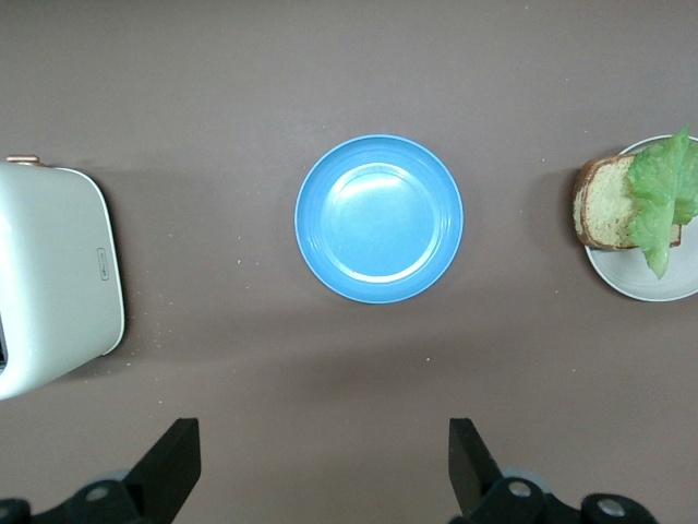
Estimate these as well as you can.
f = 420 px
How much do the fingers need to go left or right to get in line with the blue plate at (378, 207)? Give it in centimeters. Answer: 4.2 centimeters right, more or less.
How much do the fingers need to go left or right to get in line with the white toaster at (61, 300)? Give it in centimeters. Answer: 27.7 centimeters left, more or less.
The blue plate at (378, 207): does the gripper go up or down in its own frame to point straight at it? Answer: Move up.
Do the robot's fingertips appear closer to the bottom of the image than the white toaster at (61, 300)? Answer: Yes.
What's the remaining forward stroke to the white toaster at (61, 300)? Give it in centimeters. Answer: Close to 25.0 centimeters.
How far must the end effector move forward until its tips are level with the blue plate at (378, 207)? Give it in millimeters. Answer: That'd be 357 millimeters.
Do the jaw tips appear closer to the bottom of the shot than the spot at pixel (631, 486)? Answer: No.
